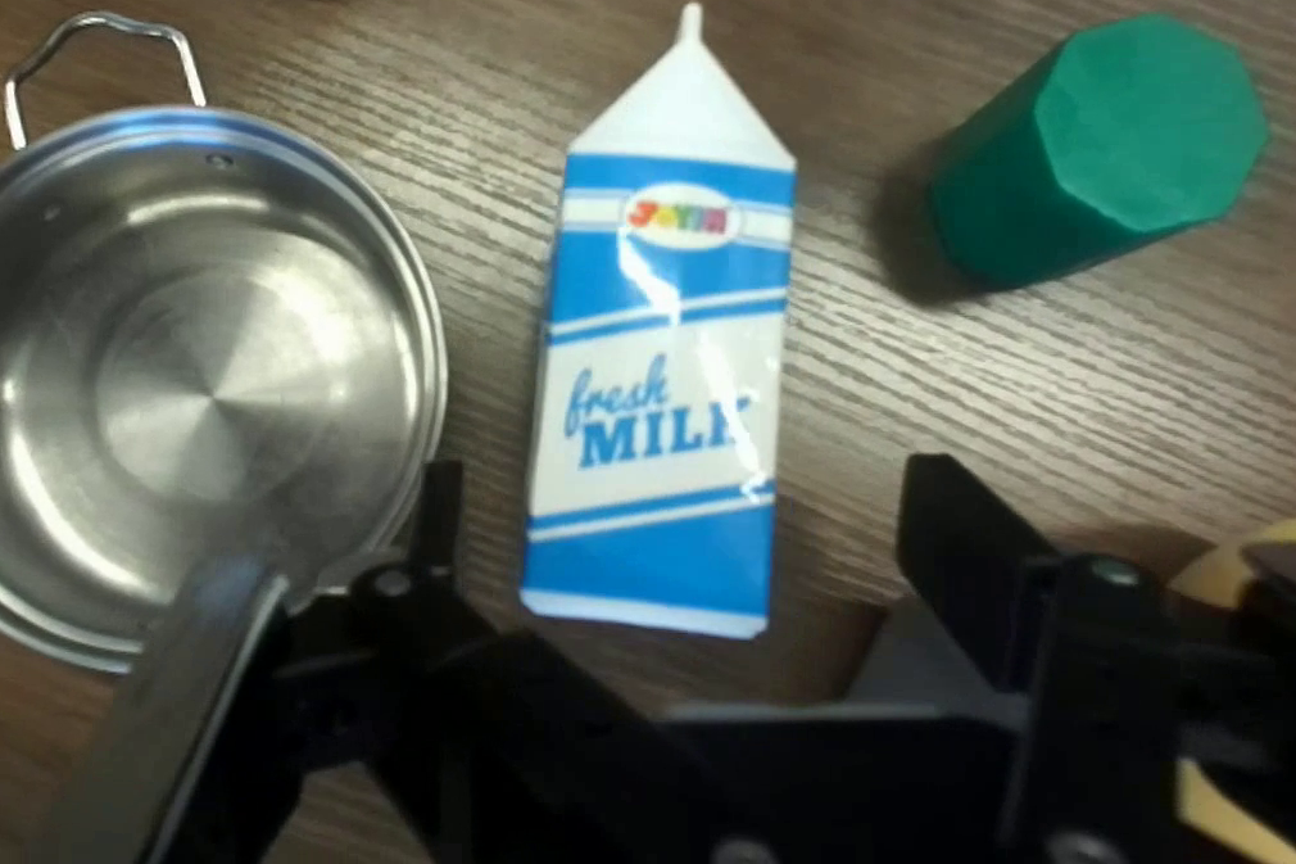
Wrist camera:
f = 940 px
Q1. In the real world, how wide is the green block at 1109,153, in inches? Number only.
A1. 1.5

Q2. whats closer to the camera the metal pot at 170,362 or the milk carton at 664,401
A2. milk carton

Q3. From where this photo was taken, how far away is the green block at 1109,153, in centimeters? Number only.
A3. 16.2

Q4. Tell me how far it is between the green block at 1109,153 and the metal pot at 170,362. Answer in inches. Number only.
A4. 7.1

